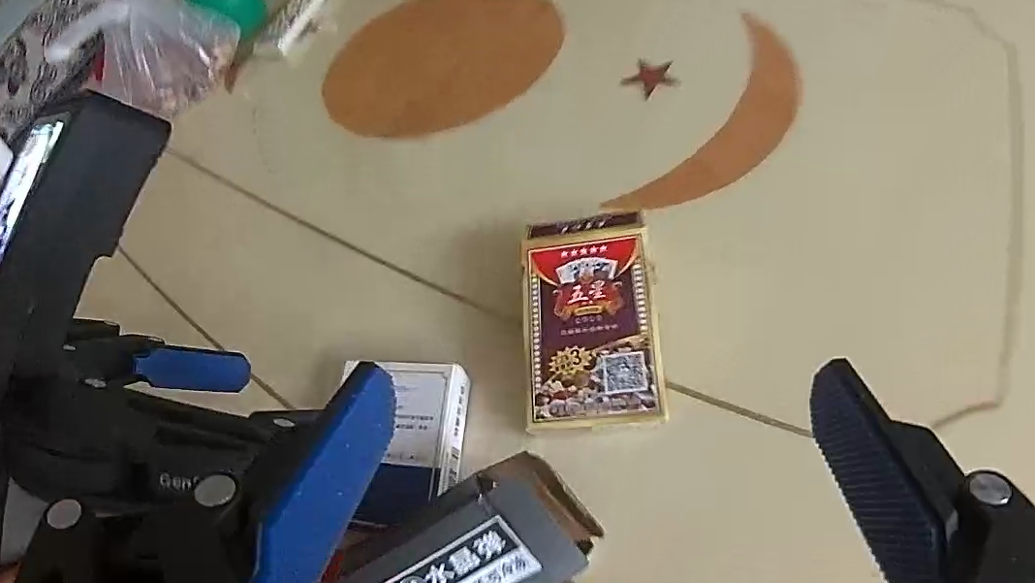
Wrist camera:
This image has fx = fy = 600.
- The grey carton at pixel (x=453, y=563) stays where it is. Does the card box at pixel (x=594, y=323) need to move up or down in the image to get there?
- Down
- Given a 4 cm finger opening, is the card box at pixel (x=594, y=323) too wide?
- Yes
